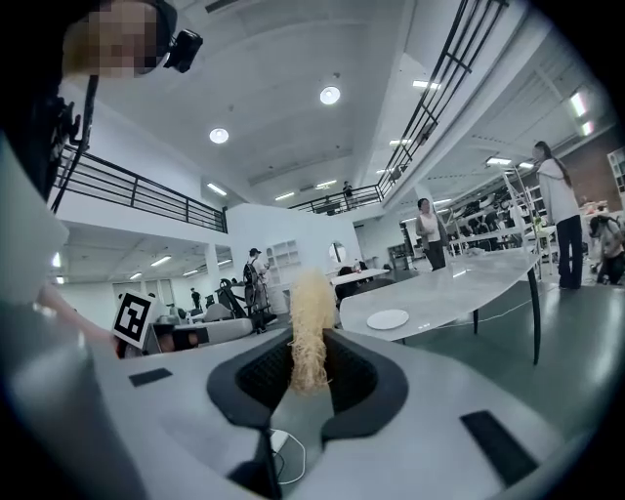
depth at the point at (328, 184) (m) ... 7.875
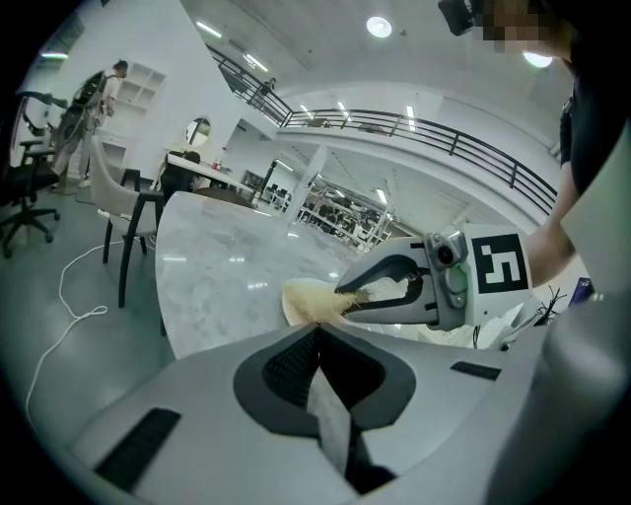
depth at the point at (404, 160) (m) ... 2.206
